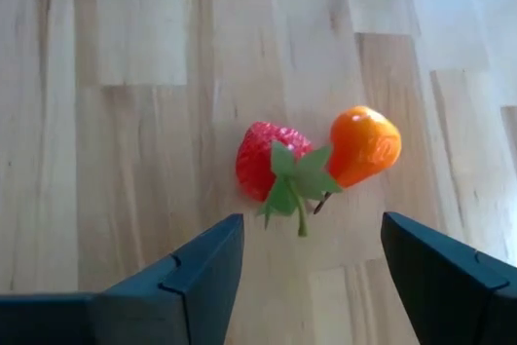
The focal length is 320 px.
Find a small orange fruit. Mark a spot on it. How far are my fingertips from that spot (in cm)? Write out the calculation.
Where the fingertips would meet: pixel (319, 222), depth ≈ 10.9 cm
Small orange fruit: pixel (365, 144), depth ≈ 12.9 cm
Forward = object depth − fingertip depth = 12.9 − 10.9 = 2.0 cm
Right of the fingertips ≈ 2.1 cm
Down from the fingertips ≈ -2.8 cm
Straight-line distance = √(forward² + right² + down²) = √(2.0² + 2.1² + (-2.8)²) = 4.0 cm
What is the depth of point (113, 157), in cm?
12.5
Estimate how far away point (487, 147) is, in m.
0.181
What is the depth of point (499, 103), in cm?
19.0
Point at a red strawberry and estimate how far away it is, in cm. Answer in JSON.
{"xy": [268, 159], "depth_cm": 11.5}
